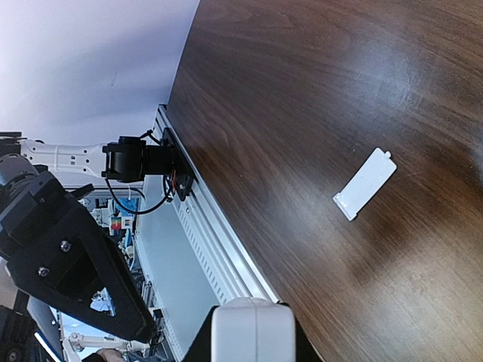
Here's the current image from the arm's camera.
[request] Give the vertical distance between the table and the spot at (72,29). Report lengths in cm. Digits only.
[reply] 26.8
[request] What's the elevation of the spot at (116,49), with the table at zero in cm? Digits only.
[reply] 15.1
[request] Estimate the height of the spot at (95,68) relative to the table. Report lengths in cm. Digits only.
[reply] 19.3
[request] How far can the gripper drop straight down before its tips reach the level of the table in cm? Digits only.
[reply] 14.0
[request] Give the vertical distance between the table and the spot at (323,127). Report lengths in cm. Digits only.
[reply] 0.0
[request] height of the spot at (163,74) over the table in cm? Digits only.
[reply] 1.7
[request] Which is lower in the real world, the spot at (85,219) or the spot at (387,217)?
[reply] spot at (387,217)
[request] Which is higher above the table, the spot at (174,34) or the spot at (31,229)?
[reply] spot at (31,229)
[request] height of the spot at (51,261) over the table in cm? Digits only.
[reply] 21.9
